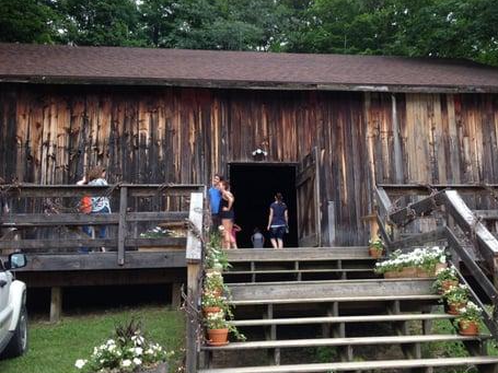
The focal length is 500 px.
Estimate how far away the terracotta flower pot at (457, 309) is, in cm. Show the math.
Edges: (447, 306), (465, 306)
True size ≈ 19.4 cm
Size in the image = 465 - 447 = 18 px
Distance from the camera = focal length * true size / size in the image = 500 * 19.4 / 18 = 538.9 cm
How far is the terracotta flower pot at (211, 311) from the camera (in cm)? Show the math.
Edges: (203, 311), (222, 308)
True size ≈ 18.7 cm
Size in the image = sqrt((222 - 203)^2 + (311 - 308)^2) = 19 px
Distance from the camera = focal length * true size / size in the image = 500 * 18.7 / 19 = 492.1 cm
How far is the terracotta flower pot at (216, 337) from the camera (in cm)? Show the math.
Edges: (207, 336), (228, 336)
True size ≈ 20.1 cm
Size in the image = 228 - 207 = 21 px
Distance from the camera = focal length * true size / size in the image = 500 * 20.1 / 21 = 478.6 cm
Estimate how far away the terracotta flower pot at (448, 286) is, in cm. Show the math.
Edges: (439, 292), (457, 281)
True size ≈ 24.6 cm
Size in the image = sqrt((457 - 439)^2 + (292 - 281)^2) = 21 px
Distance from the camera = focal length * true size / size in the image = 500 * 24.6 / 21 = 585.7 cm
